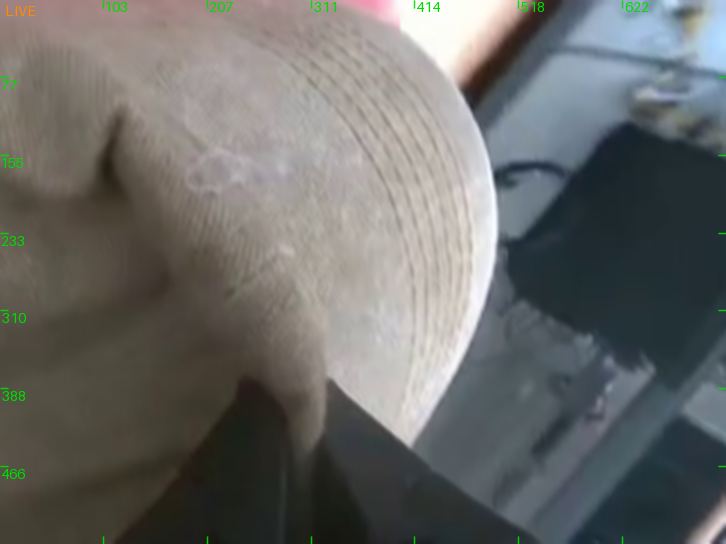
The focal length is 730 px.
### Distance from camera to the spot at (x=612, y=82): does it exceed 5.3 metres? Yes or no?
No

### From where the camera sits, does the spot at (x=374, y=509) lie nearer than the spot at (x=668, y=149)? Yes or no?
Yes

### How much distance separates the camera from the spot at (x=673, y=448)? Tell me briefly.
I'd estimate 2.75 metres.

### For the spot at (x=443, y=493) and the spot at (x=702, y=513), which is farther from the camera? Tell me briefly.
It's the spot at (x=702, y=513).

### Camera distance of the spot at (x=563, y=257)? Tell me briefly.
2.30 metres, roughly.

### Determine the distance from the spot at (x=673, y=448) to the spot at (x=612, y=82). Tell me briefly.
Around 1.30 metres, point to point.

